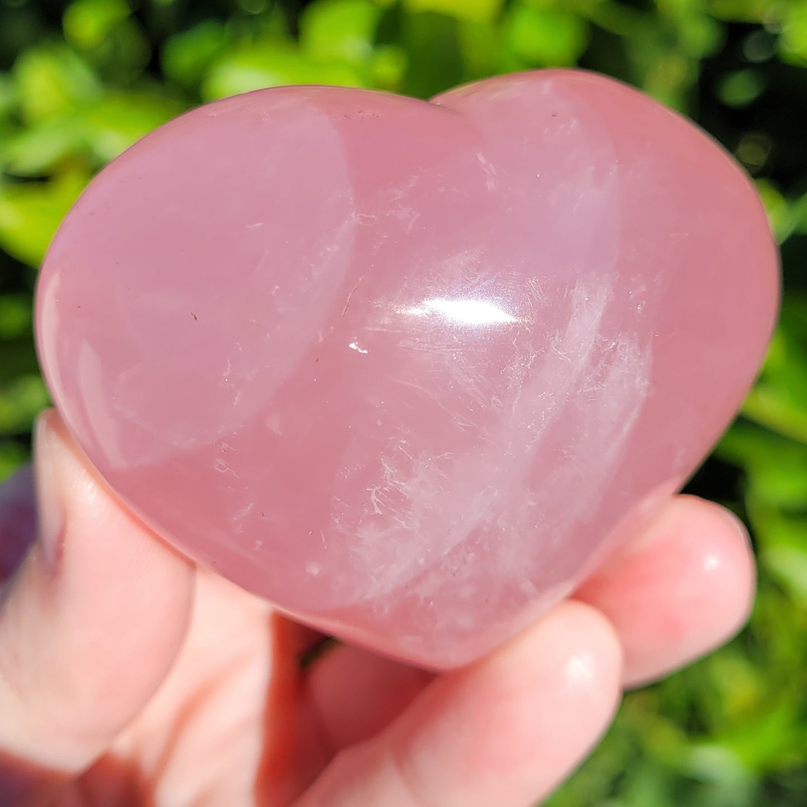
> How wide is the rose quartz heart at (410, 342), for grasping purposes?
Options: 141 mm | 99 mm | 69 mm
69 mm
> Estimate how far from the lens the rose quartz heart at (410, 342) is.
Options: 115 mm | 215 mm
115 mm
